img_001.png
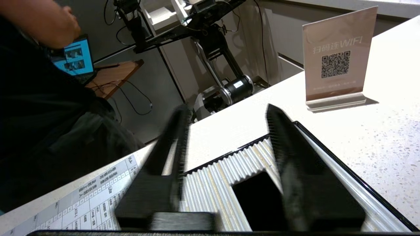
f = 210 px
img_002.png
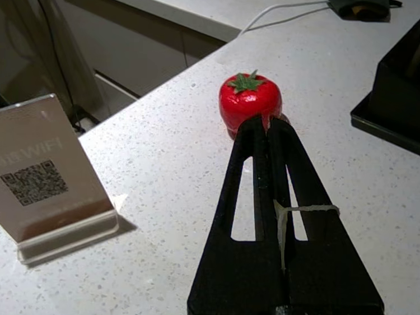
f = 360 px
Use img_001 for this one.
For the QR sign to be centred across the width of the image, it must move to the left.
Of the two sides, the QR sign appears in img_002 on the left.
